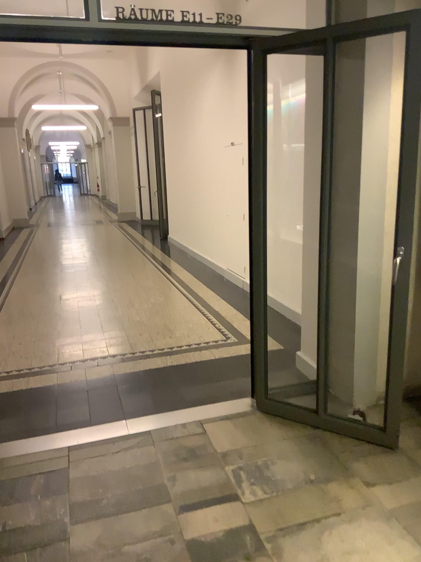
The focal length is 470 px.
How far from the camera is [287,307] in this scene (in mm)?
4582

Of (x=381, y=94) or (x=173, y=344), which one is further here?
(x=173, y=344)

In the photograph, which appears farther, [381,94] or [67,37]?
[381,94]

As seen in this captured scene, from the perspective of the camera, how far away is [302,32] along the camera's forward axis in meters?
2.26

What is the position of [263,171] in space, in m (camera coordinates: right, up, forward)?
(0.30, 0.58, 2.63)

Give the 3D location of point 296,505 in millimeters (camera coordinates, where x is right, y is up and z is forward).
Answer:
(386, -1025, 2076)

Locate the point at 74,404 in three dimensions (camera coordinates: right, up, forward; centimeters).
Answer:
(-88, -84, 303)

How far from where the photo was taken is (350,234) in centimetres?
266

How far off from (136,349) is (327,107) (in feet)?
8.25

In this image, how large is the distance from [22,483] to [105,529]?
573mm

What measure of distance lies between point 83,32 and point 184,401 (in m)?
2.17

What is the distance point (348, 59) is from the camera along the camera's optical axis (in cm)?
243

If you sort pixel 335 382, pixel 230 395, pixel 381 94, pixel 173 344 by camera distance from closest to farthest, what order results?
pixel 381 94 < pixel 335 382 < pixel 230 395 < pixel 173 344

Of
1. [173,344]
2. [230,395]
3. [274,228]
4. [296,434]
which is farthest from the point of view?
[274,228]

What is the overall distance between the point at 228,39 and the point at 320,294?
4.72ft

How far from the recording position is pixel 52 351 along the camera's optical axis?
12.9 ft

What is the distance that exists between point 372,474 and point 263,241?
1371 millimetres

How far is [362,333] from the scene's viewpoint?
8.99 ft

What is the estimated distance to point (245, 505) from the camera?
209 cm

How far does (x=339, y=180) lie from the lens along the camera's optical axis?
8.47 ft

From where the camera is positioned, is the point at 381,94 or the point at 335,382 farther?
the point at 335,382

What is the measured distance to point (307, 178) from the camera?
2.38 metres

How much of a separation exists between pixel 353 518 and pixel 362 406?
77cm
